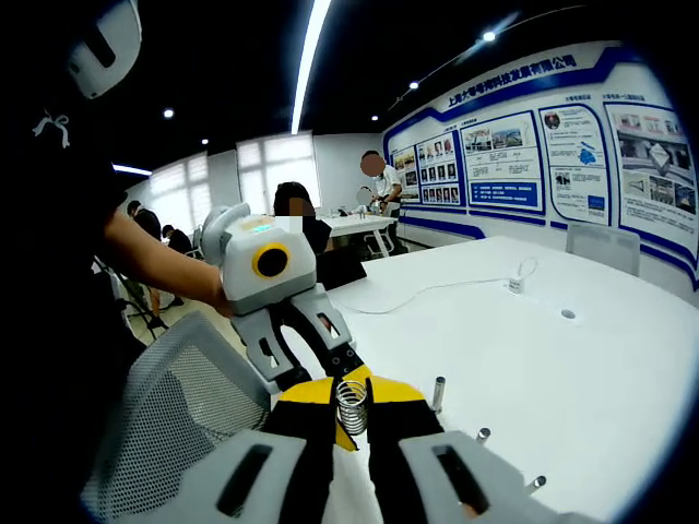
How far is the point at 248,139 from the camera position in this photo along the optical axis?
3.830 m

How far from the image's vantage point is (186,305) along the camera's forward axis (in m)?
2.760

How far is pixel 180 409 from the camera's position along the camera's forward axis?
0.166m

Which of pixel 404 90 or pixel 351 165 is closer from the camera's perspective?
pixel 404 90

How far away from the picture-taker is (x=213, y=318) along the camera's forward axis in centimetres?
227.8

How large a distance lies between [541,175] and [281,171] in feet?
14.361

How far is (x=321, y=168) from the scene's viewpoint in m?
4.424

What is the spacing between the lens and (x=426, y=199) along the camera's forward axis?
11.890 feet

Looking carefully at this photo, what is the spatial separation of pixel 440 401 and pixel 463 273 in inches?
20.40

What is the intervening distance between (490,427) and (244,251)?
0.311 meters

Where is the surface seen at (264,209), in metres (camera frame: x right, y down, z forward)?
(-1.798, -1.226, 4.289)

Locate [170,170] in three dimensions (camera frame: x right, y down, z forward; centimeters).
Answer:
(-390.3, -211.2, 339.6)

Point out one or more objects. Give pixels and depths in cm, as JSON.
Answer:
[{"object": "spring", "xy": [350, 407], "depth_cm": 10.3}]

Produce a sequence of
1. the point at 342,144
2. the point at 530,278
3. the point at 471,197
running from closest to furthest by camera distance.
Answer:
the point at 530,278
the point at 471,197
the point at 342,144

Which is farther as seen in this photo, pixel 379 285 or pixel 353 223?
pixel 353 223

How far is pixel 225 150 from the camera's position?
12.254 ft

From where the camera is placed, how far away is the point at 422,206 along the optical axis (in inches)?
150.63

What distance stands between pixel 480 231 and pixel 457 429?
296.4 cm
